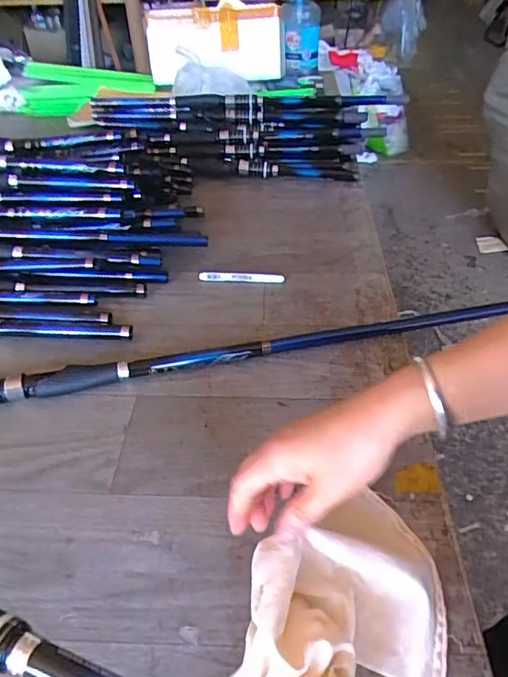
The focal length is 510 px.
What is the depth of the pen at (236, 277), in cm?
74.9
